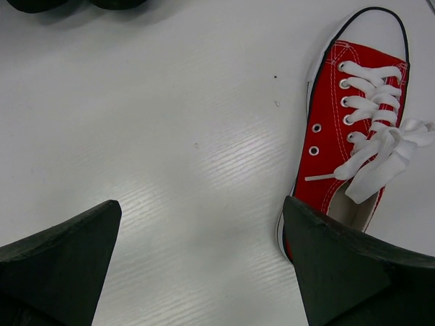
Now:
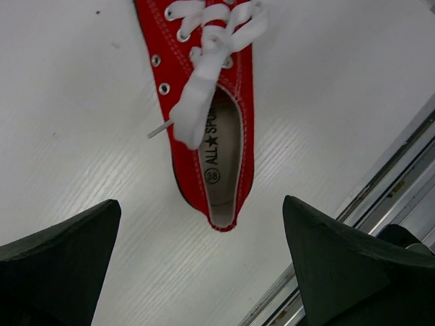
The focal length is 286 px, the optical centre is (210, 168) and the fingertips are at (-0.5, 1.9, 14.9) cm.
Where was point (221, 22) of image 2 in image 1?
[388, 123]
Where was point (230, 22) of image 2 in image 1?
[400, 127]
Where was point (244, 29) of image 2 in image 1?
[414, 137]
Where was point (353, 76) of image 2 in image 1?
out of view
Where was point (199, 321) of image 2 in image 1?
out of view
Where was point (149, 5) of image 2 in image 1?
[331, 89]
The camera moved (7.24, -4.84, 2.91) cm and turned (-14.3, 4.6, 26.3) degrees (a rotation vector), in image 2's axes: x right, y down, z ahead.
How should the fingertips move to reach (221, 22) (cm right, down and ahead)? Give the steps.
Same point in image 1: (388, 123)
Lens distortion: small
With the camera's turn undone = (388, 123) rotated by (14.3, -4.6, -26.3) degrees = (319, -25)
Disparity in x = 319 - 221 = 98 px
Pixels from centre = 319 - 210 = 109 px
Depth = (focal length · move right - pixels from centre · move ahead) / disparity = (286 · 7.24 - 109 · 2.91) / 98 = (2070.64 - 317.19) / 98 = 1753.45 / 98 = 17.9 cm
Right of the camera = (x - centre x) · depth / focal length = (221 - 210) · 17.9 / 286 = 0.7 cm
Down from the camera = (y - centre y) · depth / focal length = (22 - 168) · 17.9 / 286 = -9.1 cm
From the fingertips = (right, down, depth) - fingertips = (0.7, -9.1, 17.9) - (-0.5, 1.9, 14.9) = (1.2, -11.0, 3.0) cm
Between the fingers? no
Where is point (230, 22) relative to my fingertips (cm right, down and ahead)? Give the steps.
Same point in image 1: (400, 127)
Lens distortion: small
With the camera's turn undone = (400, 127) rotated by (14.3, -4.6, -26.3) degrees = (331, -27)
Disparity in x = 331 - 230 = 101 px
Pixels from centre = 331 - 210 = 121 px
Depth = (focal length · move right - pixels from centre · move ahead) / disparity = (286 · 7.24 - 121 · 2.91) / 101 = (2070.64 - 352.11) / 101 = 1718.53 / 101 = 17.0 cm
Right of the camera = (x - centre x) · depth / focal length = (230 - 210) · 17.0 / 286 = 1.2 cm
Down from the camera = (y - centre y) · depth / focal length = (22 - 168) · 17.0 / 286 = -8.7 cm
From the fingertips = (right, down, depth) - fingertips = (1.2, -8.7, 17.0) - (-0.5, 1.9, 14.9) = (1.7, -10.6, 2.1) cm
Between the fingers? no
